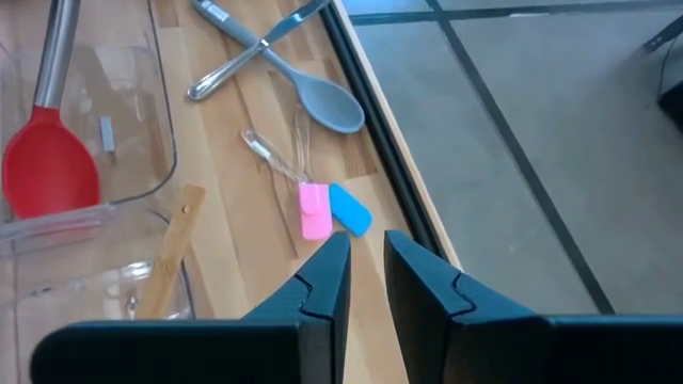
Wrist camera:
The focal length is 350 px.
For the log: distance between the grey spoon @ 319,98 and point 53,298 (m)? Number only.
0.317
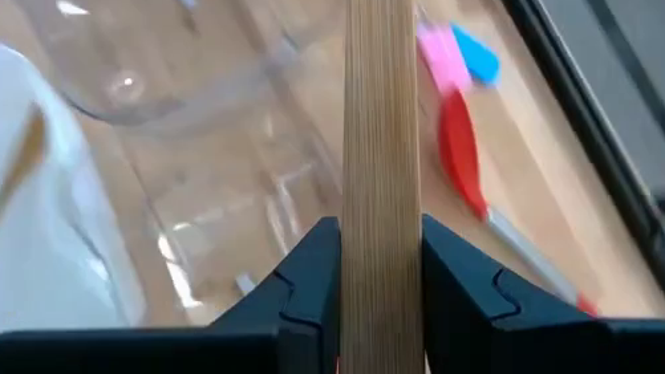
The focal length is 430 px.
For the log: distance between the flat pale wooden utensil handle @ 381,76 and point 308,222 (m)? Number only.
0.251
